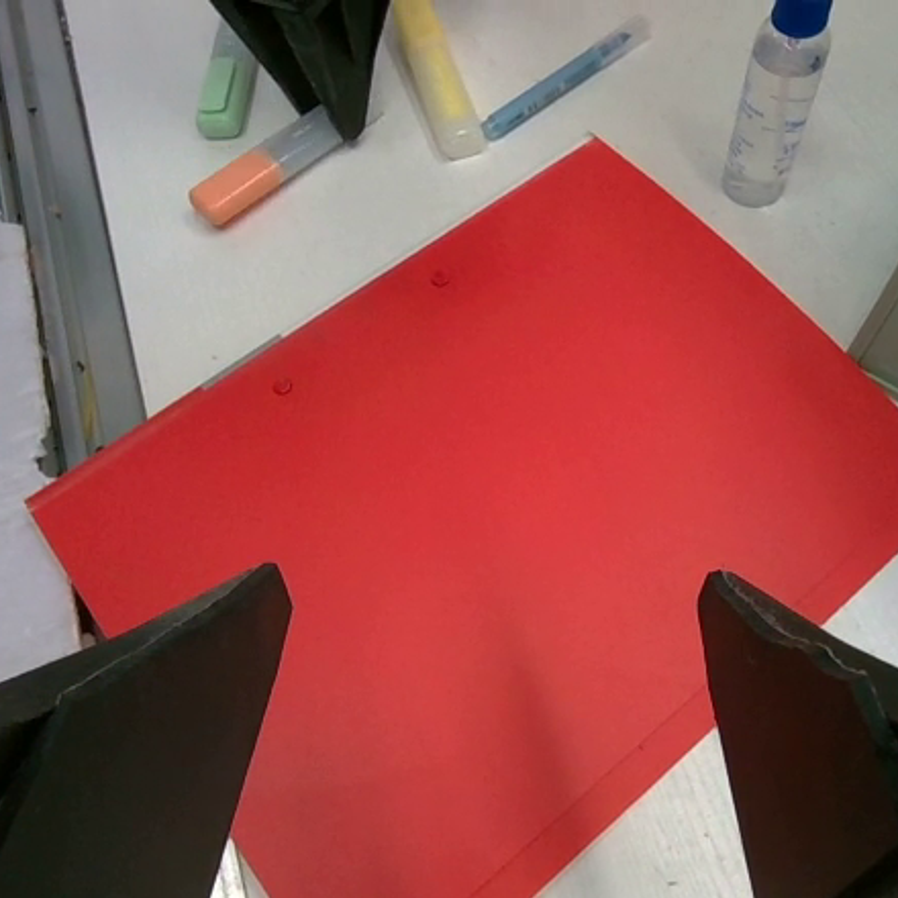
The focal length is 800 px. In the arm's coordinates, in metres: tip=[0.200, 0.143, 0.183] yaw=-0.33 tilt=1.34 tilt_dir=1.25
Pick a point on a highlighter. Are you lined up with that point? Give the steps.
Highlighter: at (309, 137)
Going straight down, the gripper lands at: (514, 737)
Gap right in the image: about -0.113 m
Gap up in the image: about 0.304 m
Image right, in the arm's axes = (cos(yaw), sin(yaw)) = (cos(-0.33), sin(-0.33)) = (0.946, -0.324)
Image up, in the arm's axes = (-sin(yaw), cos(yaw)) = (0.324, 0.946)
Move = gap right * image right + gap up * image up = -0.113 * (0.946, -0.324) + 0.304 * (0.324, 0.946) = (-0.008, 0.324) m
Target = tip + move = (0.200, 0.143) + (-0.008, 0.324) = (0.192, 0.467) m
Distance to move = sqrt((-0.008)^2 + 0.324^2) = 0.324 m
Lined up (within 0.02 m)? 0.324 >= 0.02, so no
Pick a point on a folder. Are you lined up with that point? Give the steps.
Folder: at (494, 468)
Going straight down, the gripper lands at: (514, 737)
Gap right in the image: about -0.009 m
Gap up in the image: about 0.108 m
Image right, in the arm's axes = (cos(yaw), sin(yaw)) = (cos(-0.33), sin(-0.33)) = (0.946, -0.324)
Image up, in the arm's axes = (-sin(yaw), cos(yaw)) = (0.324, 0.946)
Move = gap right * image right + gap up * image up = -0.009 * (0.946, -0.324) + 0.108 * (0.324, 0.946) = (0.026, 0.105) m
Target = tip + move = (0.200, 0.143) + (0.026, 0.105) = (0.226, 0.248) m
Distance to move = sqrt(0.026^2 + 0.105^2) = 0.108 m
Lined up (within 0.02 m)? 0.108 >= 0.02, so no
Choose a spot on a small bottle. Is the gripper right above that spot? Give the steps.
Small bottle: at (790, 52)
Going straight down, the gripper lands at: (514, 737)
Gap right in the image: about 0.113 m
Gap up in the image: about 0.260 m
Image right, in the arm's axes = (cos(yaw), sin(yaw)) = (cos(-0.33), sin(-0.33)) = (0.946, -0.324)
Image up, in the arm's axes = (-sin(yaw), cos(yaw)) = (0.324, 0.946)
Move = gap right * image right + gap up * image up = 0.113 * (0.946, -0.324) + 0.260 * (0.324, 0.946) = (0.191, 0.209) m
Target = tip + move = (0.200, 0.143) + (0.191, 0.209) = (0.391, 0.352) m
Distance to move = sqrt(0.191^2 + 0.209^2) = 0.283 m
Lined up (within 0.02 m)? 0.283 >= 0.02, so no
